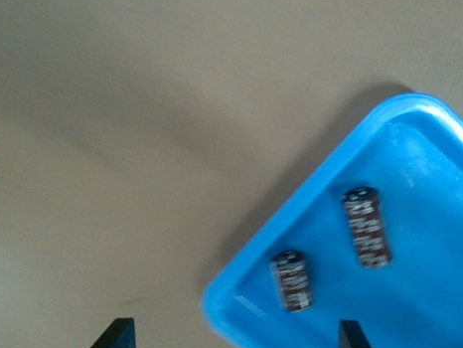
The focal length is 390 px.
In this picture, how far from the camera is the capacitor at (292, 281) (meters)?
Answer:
approx. 0.324 m
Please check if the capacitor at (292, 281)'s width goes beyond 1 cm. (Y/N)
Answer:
Y
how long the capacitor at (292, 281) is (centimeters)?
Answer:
approx. 5.3 cm
